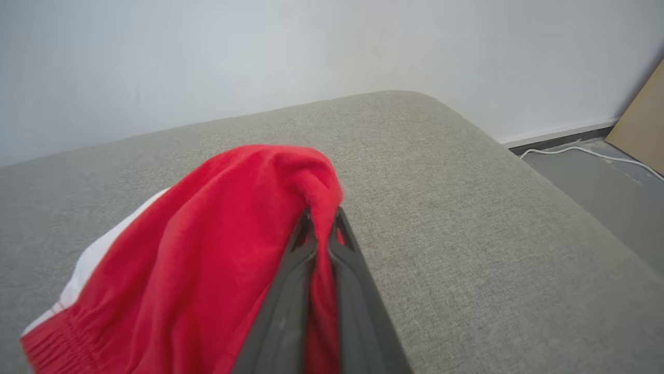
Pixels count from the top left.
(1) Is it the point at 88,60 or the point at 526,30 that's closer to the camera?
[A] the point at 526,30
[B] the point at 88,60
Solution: [B] the point at 88,60
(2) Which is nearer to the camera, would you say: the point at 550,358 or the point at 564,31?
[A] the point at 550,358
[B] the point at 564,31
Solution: [A] the point at 550,358
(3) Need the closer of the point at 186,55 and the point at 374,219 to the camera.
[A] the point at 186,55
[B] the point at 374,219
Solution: [B] the point at 374,219
